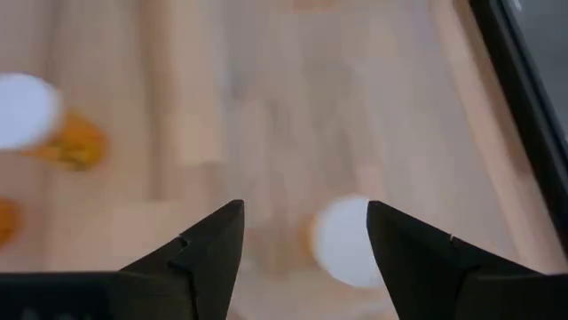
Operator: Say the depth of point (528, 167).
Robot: It's 24.4 centimetres away.
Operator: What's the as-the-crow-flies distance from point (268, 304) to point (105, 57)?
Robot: About 24.1 centimetres, straight-line.
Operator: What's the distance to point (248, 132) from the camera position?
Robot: 23.5 centimetres from the camera.
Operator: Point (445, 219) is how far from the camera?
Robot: The camera is 22.7 centimetres from point (445, 219).
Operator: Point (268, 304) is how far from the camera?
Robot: About 20.2 centimetres from the camera.
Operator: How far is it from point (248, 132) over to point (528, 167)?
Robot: ~24.1 centimetres
